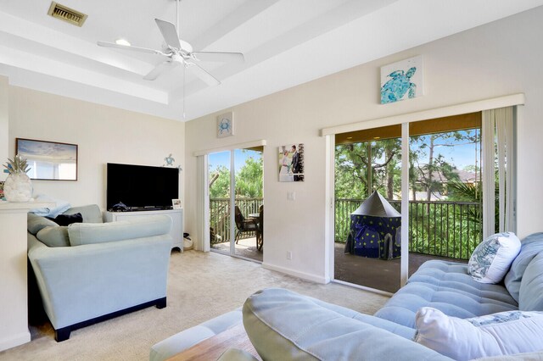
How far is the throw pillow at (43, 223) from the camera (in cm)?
250.6
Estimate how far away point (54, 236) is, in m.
2.172
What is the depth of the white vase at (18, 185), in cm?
202.7
